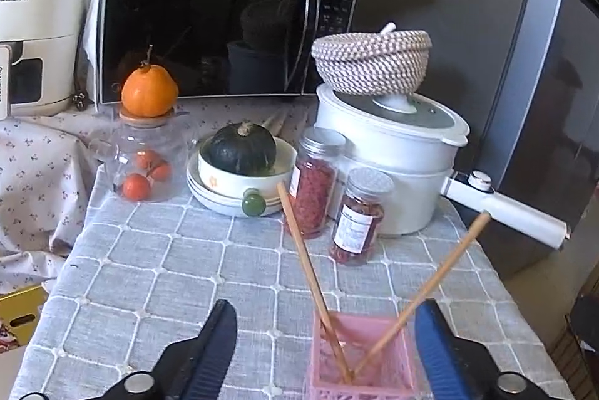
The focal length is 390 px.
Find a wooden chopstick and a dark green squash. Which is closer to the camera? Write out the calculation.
Wooden chopstick: at (483, 217), depth ≈ 29.9 cm
Dark green squash: at (243, 149), depth ≈ 54.1 cm
Compare the depths: 29.9 < 54.1
Answer: wooden chopstick
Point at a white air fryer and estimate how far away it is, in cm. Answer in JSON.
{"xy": [14, 53], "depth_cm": 42.5}
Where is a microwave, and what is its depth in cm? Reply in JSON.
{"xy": [233, 19], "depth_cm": 57.3}
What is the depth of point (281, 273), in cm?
48.3
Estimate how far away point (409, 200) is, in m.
0.549
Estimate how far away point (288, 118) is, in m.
0.761
